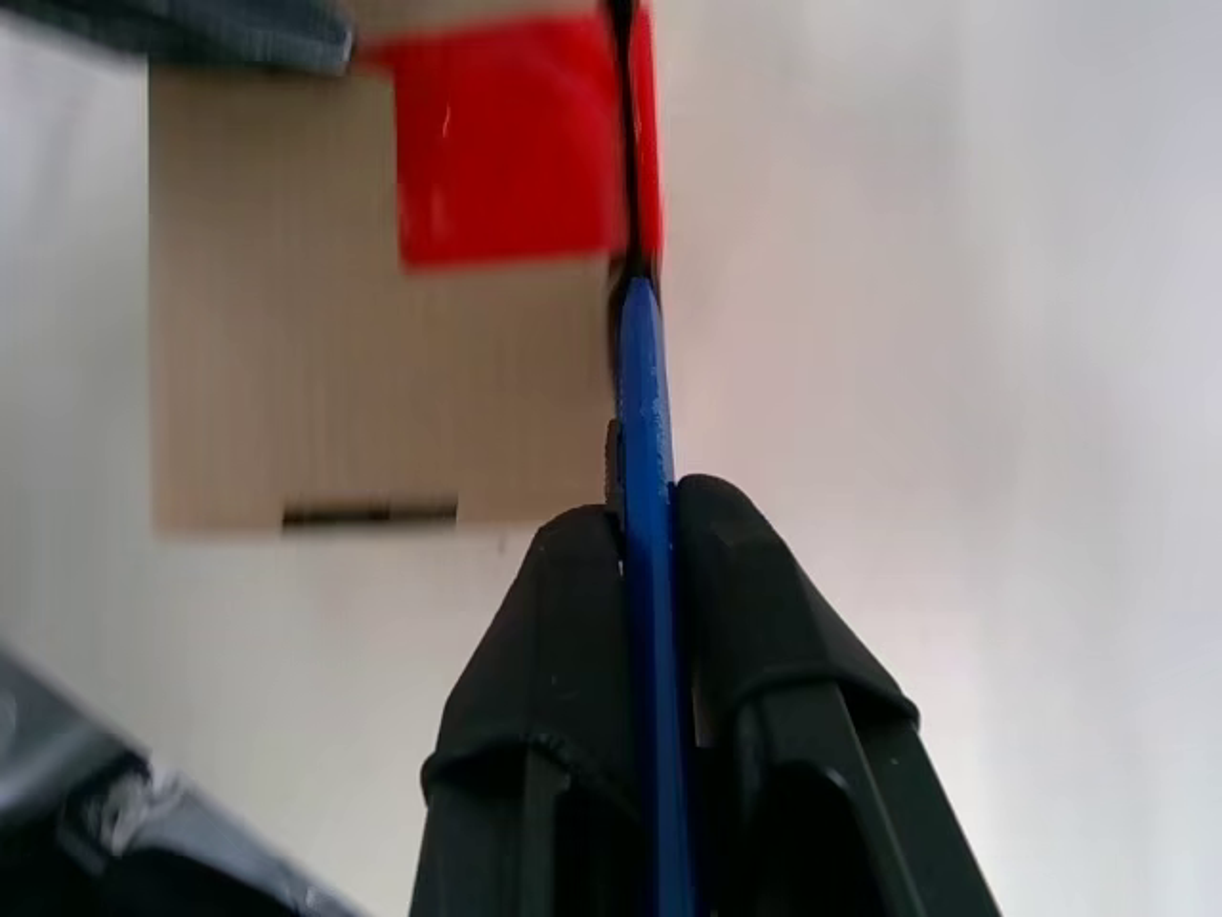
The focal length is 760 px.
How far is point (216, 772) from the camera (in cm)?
20.6
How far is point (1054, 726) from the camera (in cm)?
17.8
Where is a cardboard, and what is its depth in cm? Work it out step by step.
Location: (333, 383)
Edge pixels: (152, 301), (606, 296)
Size in the image = sqrt((606 - 152)^2 + (301 - 296)^2) = 454 px
Actual size: about 7.5 cm
Distance from the camera = focal length * actual size / size in the image = 760 * 7.5 / 454 = 12.6 cm
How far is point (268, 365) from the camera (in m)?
0.121
